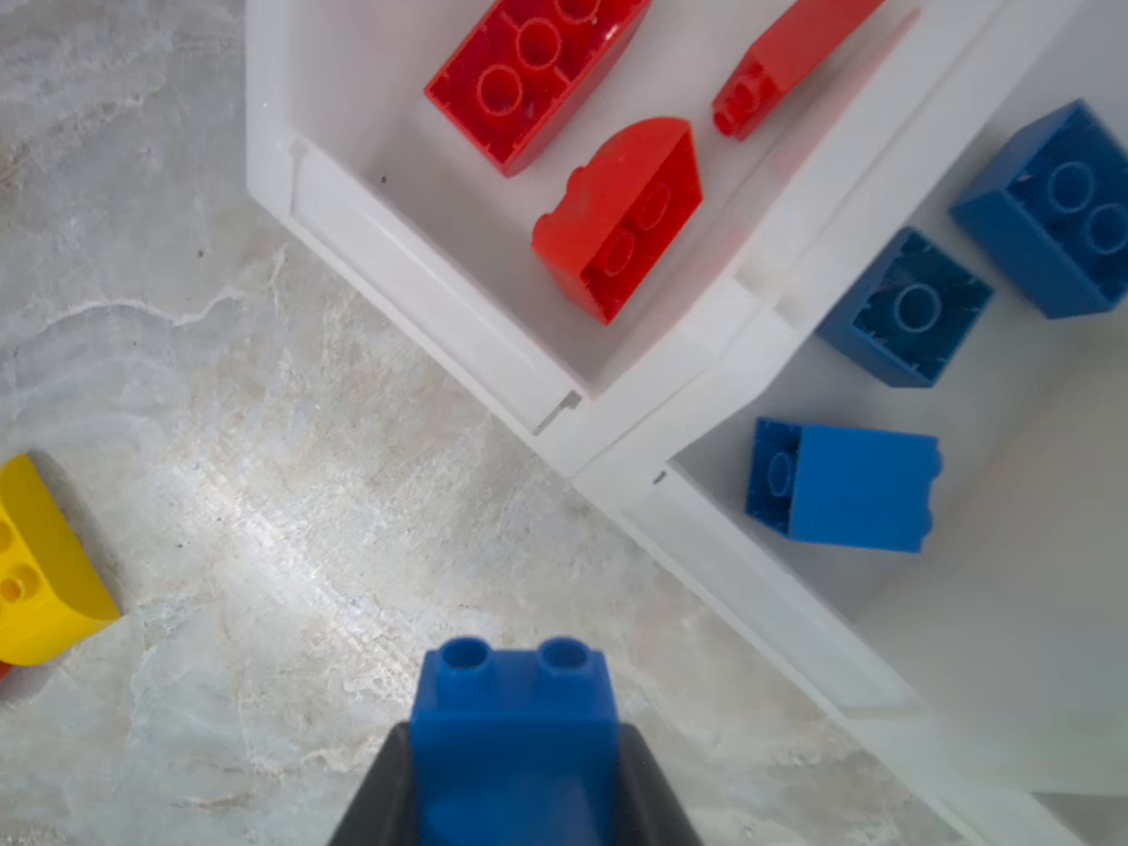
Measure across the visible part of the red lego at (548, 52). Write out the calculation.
True size ≈ 3.6 cm
Opposite edges: (493, 6), (592, 88)
Size in the image = √((592 - 493)² + (88 - 6)²) = 129 px
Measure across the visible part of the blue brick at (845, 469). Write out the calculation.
True size ≈ 3.1 cm
Opposite edges: (837, 544), (850, 429)
Size in the image = √((850 - 837)² + (544 - 429)²) = 116 px
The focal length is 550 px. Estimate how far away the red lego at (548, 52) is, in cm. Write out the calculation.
Distance from the camera = focal length × true size / size in the image = 550 × 3.6 / 129 = 15.3 cm
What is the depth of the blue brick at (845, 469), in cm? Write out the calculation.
Distance from the camera = focal length × true size / size in the image = 550 × 3.1 / 116 = 14.7 cm
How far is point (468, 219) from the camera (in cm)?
18.3
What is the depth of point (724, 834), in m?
0.20
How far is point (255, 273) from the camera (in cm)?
18.9
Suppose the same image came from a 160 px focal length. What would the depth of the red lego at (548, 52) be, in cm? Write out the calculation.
Distance from the camera = focal length × true size / size in the image = 160 × 3.6 / 129 = 4.5 cm
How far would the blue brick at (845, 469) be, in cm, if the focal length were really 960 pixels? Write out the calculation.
Distance from the camera = focal length × true size / size in the image = 960 × 3.1 / 116 = 25.7 cm
